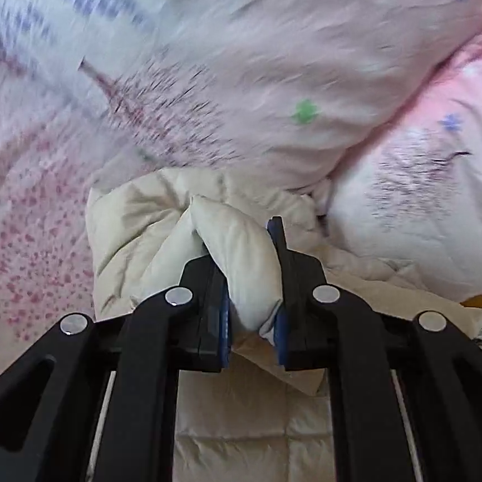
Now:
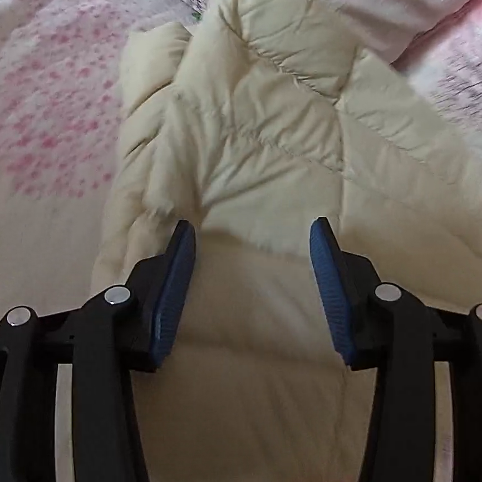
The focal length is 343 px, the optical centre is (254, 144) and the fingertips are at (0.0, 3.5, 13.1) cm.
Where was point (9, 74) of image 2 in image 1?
out of view
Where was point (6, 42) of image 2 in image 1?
out of view
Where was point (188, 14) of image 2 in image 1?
[136, 153]
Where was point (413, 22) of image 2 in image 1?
[343, 141]
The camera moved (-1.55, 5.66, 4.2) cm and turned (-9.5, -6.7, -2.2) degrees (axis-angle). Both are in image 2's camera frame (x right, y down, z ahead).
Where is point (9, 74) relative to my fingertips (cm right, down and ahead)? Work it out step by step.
In image 1: out of view, so can't triangulate
Estimated depth ≈ 13.2 cm
Right of the camera ≈ -11.9 cm
Down from the camera ≈ -3.4 cm
From the fingertips = (right, down, depth) − fingertips = (-11.9, -3.4, 13.2) − (0.0, 3.5, 13.1) = (-11.9, -6.9, 0.1) cm
Between the fingers? no
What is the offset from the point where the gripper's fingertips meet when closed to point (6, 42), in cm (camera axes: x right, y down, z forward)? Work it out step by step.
In image 1: out of view, so can't triangulate
Estimated depth ≈ 13.5 cm
Right of the camera ≈ -12.6 cm
Down from the camera ≈ -5.2 cm
From the fingertips = (right, down, depth) − fingertips = (-12.6, -5.2, 13.5) − (0.0, 3.5, 13.1) = (-12.6, -8.7, 0.4) cm
Between the fingers? no
